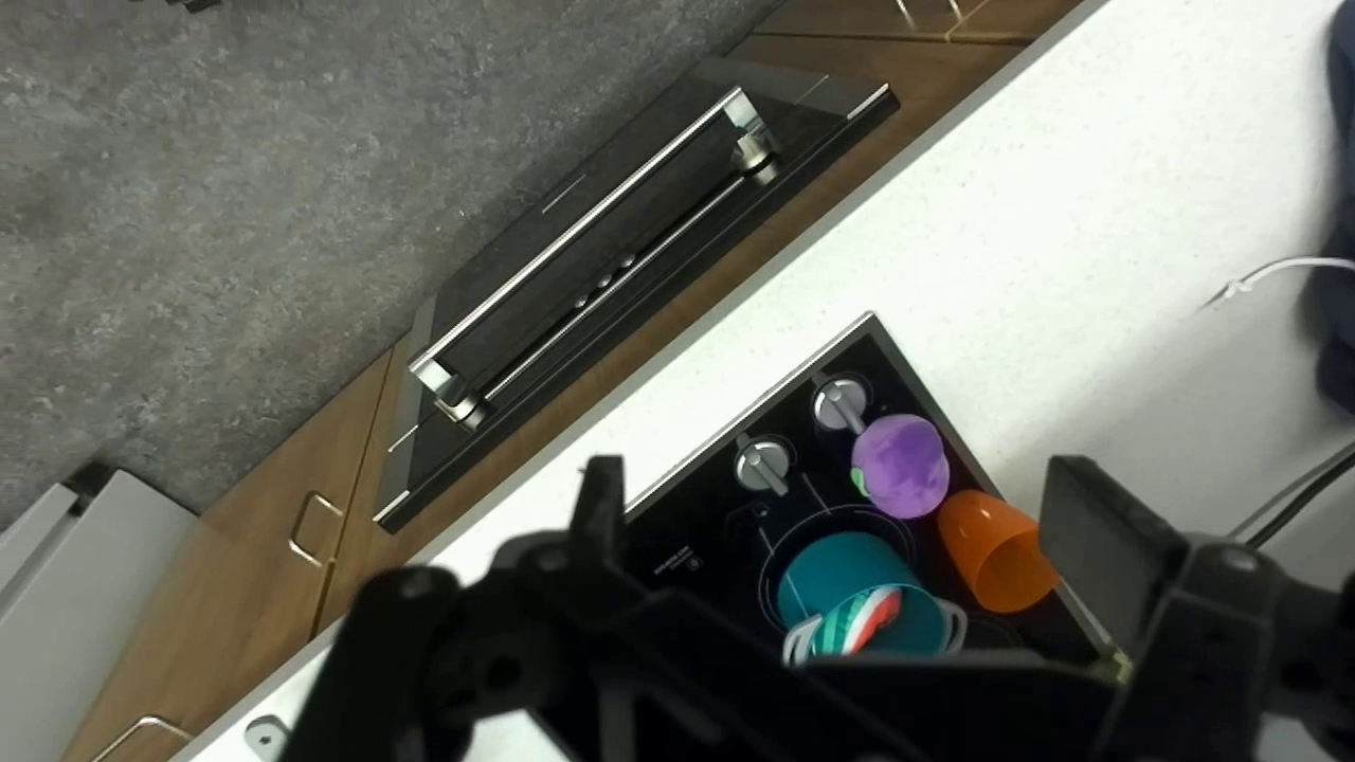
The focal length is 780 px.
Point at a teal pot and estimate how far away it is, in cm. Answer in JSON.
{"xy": [851, 576], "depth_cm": 57.1}
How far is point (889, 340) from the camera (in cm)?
56.3
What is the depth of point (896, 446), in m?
0.54
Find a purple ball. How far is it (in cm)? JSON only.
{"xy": [899, 465], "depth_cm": 54.2}
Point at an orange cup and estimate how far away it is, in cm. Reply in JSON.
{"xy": [990, 550], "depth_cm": 56.8}
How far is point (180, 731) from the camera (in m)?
0.66
